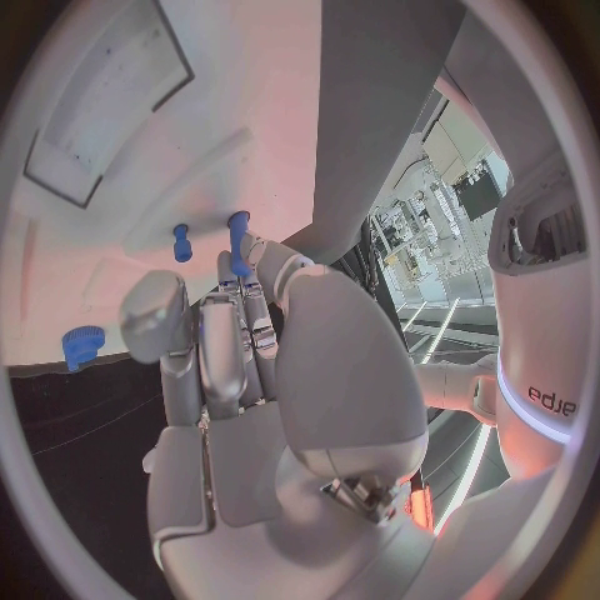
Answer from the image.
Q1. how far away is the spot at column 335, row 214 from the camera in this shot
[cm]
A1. 26.2cm

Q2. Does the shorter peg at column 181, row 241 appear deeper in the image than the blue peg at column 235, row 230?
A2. No

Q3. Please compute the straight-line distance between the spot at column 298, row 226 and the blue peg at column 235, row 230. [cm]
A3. 12.0cm

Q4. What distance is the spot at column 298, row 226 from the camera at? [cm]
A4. 22.8cm

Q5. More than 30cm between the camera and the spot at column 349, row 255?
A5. Yes

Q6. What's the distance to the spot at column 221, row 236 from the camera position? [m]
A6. 0.145m

